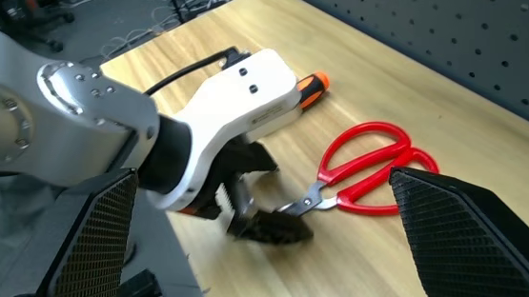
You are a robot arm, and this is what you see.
Whats the length of the handle at (331, 177)
(Unit: metres) Answer in JSON.
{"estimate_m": 0.08}
